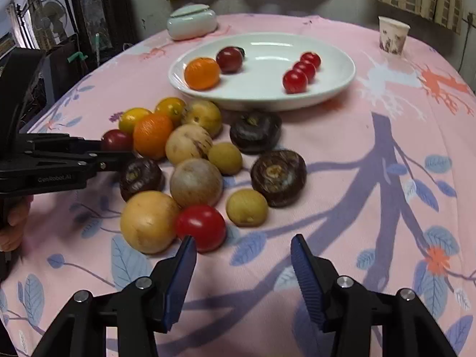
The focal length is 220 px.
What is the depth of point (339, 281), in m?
0.07
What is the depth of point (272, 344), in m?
0.10
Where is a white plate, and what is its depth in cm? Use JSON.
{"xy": [270, 53], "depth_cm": 33.0}
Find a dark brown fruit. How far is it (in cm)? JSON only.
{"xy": [278, 173], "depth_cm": 15.6}
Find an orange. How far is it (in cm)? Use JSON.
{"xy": [152, 131], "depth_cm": 18.4}
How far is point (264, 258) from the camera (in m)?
0.14
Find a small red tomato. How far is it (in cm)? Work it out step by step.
Position in the image: (202, 222)
Opposite edges: (181, 211), (222, 242)
Span in pixels = √((222 − 181)² + (242 − 211)²) = 51 px
Physical span ≈ 3.3 cm
Depth = focal length × physical span ÷ span in pixels = 220 × 3.3 ÷ 51 = 14.2 cm
